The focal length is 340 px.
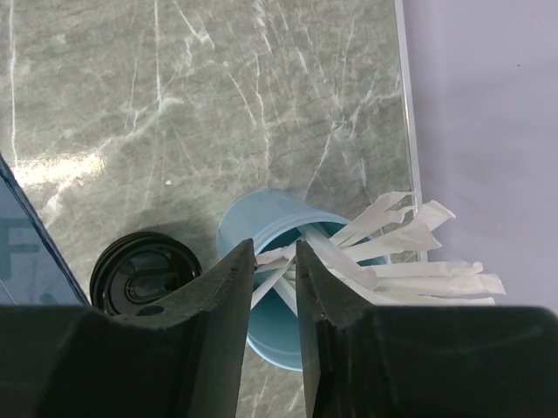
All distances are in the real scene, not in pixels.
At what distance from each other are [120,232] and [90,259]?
0.124 ft

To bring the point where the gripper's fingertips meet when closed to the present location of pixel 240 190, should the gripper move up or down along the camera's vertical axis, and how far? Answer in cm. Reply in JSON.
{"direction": "up", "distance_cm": 3.6}

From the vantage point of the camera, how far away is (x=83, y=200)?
0.315 m

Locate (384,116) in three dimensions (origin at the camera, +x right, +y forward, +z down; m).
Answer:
(0.110, 0.383, -0.102)

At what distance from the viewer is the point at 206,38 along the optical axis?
1.054ft

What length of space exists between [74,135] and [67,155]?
0.019m

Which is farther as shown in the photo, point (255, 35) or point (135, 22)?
point (255, 35)

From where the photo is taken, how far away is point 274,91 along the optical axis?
346 millimetres

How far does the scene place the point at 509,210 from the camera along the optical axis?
33.2 cm

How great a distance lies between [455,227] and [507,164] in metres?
0.112

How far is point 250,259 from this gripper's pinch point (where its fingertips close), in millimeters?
11

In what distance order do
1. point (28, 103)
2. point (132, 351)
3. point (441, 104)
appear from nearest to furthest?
point (132, 351)
point (28, 103)
point (441, 104)

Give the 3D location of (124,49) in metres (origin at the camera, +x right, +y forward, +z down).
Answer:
(-0.145, 0.304, -0.142)

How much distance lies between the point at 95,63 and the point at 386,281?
0.302m

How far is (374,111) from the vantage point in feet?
1.243

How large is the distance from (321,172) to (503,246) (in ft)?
0.665

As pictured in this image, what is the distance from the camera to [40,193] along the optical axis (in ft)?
0.998

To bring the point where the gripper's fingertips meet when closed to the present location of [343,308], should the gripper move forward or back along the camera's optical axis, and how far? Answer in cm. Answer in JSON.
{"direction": "back", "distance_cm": 7.1}

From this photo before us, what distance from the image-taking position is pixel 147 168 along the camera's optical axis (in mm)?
325

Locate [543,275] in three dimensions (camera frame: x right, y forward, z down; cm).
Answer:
(24.0, 31.4, 6.4)

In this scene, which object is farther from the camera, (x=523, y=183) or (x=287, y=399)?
(x=287, y=399)

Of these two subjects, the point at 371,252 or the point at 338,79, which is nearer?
the point at 371,252

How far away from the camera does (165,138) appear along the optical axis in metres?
0.325

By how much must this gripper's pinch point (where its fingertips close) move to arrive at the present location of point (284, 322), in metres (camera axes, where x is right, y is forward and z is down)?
(0.005, 0.102, 0.066)

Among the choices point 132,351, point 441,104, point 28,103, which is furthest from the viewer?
point 441,104

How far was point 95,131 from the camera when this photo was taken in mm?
309

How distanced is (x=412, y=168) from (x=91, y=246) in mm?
359
